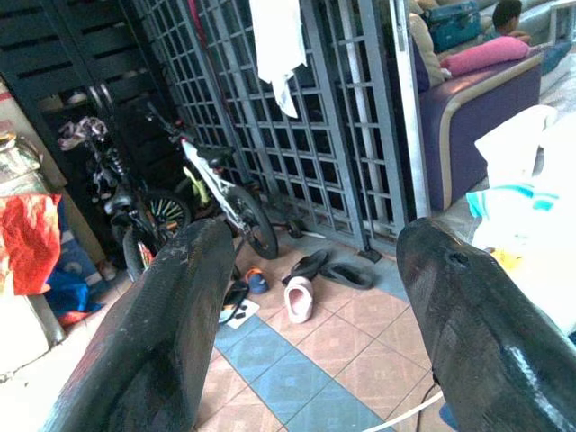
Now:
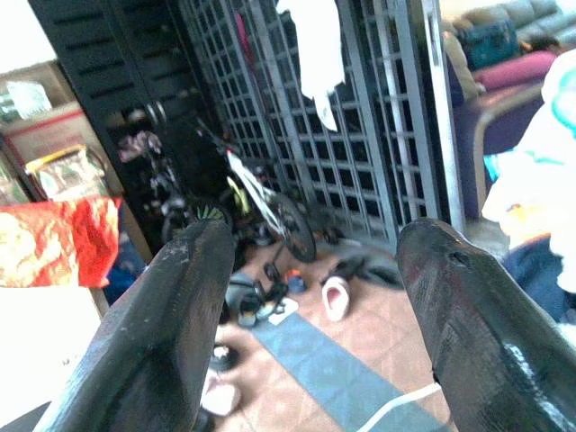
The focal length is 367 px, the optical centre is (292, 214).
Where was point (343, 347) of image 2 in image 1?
[306, 355]
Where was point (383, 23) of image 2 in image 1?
[345, 1]
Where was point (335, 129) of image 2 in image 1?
[295, 116]
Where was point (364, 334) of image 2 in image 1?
[328, 340]
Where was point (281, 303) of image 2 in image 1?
[241, 306]
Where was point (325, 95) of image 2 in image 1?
[284, 80]
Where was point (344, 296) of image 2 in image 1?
[307, 297]
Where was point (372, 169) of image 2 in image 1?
[335, 160]
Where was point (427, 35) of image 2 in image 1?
[392, 18]
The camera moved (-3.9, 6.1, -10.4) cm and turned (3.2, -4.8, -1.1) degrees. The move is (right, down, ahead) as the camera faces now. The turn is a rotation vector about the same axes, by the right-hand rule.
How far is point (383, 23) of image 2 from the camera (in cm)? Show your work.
Same point in image 1: (345, 1)
Lens distortion: small
With the camera's turn undone = (345, 1) rotated by (-3.2, 4.8, 1.1) degrees = (379, 26)
Disparity in x = 379 − 383 = -4 px, too small to triangulate
Estimated depth ≈ 116.4 cm
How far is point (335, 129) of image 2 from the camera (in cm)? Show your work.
Same point in image 1: (295, 116)
Lens distortion: small
With the camera's turn undone = (295, 116) rotated by (-3.2, 4.8, 1.1) degrees = (327, 138)
Disparity in y = 138 − 129 = 9 px, too small to triangulate
Estimated depth ≈ 155.4 cm
